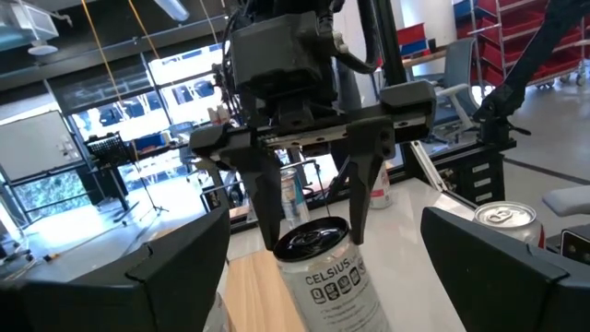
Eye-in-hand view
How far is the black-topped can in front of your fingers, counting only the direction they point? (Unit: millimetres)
57 millimetres.
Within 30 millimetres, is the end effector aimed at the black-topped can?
No.
